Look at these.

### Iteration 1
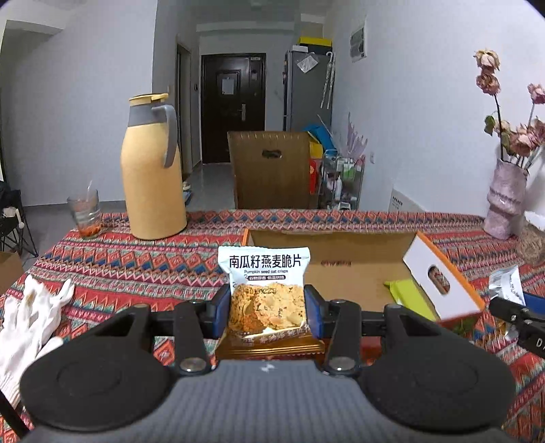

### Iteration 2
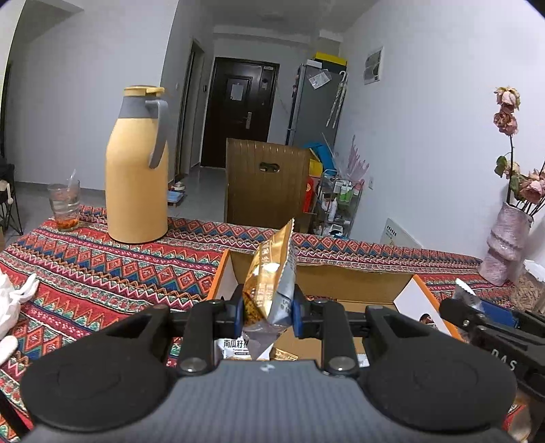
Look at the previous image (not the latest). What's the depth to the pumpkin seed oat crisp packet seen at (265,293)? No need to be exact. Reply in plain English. The camera is 141 mm from the pumpkin seed oat crisp packet seen at (265,293).
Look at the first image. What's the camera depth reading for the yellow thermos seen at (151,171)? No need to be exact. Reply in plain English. Somewhere near 461 mm.
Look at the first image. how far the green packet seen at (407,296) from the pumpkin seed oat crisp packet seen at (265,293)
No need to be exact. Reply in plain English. Roughly 296 mm.
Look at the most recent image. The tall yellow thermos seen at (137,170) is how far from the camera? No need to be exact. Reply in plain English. 413 mm from the camera.
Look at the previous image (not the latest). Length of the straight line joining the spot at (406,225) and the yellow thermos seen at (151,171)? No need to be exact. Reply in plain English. My estimate is 630 mm.
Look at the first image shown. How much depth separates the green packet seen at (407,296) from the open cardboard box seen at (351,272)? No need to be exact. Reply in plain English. The open cardboard box seen at (351,272) is farther by 94 mm.
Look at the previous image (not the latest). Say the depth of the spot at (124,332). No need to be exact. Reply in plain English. Approximately 79 mm.
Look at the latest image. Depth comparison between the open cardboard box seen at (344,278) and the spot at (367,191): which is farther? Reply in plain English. The spot at (367,191), by depth.
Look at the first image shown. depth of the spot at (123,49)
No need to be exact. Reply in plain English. About 1864 mm.
